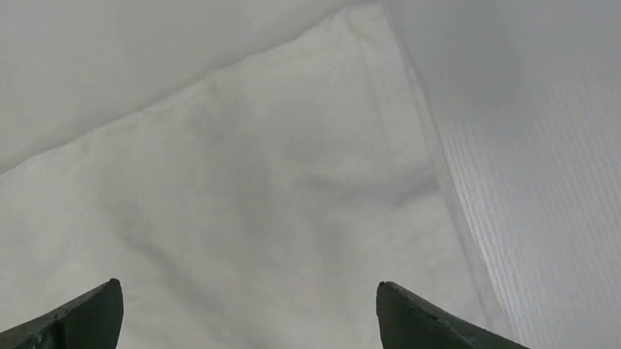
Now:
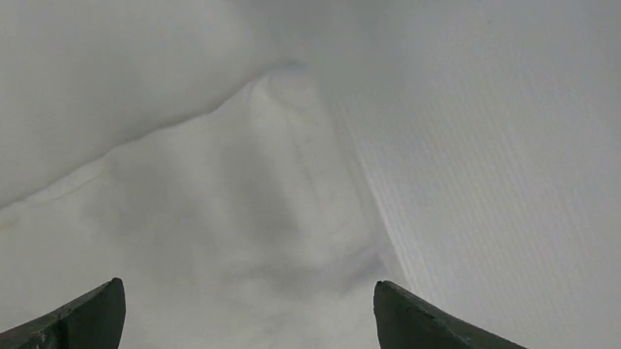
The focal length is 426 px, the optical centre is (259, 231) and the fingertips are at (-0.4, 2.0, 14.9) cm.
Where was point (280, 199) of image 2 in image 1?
[348, 121]
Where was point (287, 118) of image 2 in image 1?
[361, 47]
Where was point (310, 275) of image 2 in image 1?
[368, 191]
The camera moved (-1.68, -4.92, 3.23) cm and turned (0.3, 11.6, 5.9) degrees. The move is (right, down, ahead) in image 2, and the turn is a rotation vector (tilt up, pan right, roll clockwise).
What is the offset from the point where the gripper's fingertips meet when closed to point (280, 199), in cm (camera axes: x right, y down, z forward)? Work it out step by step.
Match in image 1: (348, 121)
Lens distortion: small
Without the rotation = (348, 121) rotated by (-0.3, -11.6, -5.9) degrees = (249, 121)
Parallax in y = 121 − 199 = -78 px
Pixels from centre = 121 − 231 = -110 px
Depth = (focal length × move down − pixels from centre × move ahead) ÷ parallax = (426 × (-4.92) − (-110) × 3.23) ÷ (-78) = (-2095.92 − (-355.3)) ÷ (-78) = -1740.62 ÷ (-78) = 22.3 cm
Right of the camera = (x − centre x) × depth ÷ focal length = (280 − 259) × 22.3 ÷ 426 = 1.1 cm
Down from the camera = (y − centre y) × depth ÷ focal length = (199 − 231) × 22.3 ÷ 426 = -1.7 cm
Offset = (right, down, depth) − fingertips = (1.1, -1.7, 22.3) − (-0.4, 2.0, 14.9) = (1.5, -3.7, 7.4) cm
Between the fingers? no
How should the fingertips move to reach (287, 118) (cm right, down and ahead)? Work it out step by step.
Match in image 1: (361, 47)
Lens distortion: small
Without the rotation = (361, 47) rotated by (-0.3, -11.6, -5.9) degrees = (254, 49)
Parallax in y = 49 − 118 = -69 px
Pixels from centre = 49 − 231 = -182 px
Depth = (focal length × move down − pixels from centre × move ahead) ÷ parallax = (426 × (-4.92) − (-182) × 3.23) ÷ (-69) = (-2095.92 − (-587.86)) ÷ (-69) = -1508.06 ÷ (-69) = 21.9 cm
Right of the camera = (x − centre x) × depth ÷ focal length = (287 − 259) × 21.9 ÷ 426 = 1.4 cm
Down from the camera = (y − centre y) × depth ÷ focal length = (118 − 231) × 21.9 ÷ 426 = -5.8 cm
Offset = (right, down, depth) − fingertips = (1.4, -5.8, 21.9) − (-0.4, 2.0, 14.9) = (1.8, -7.8, 7.0) cm
Between the fingers? no
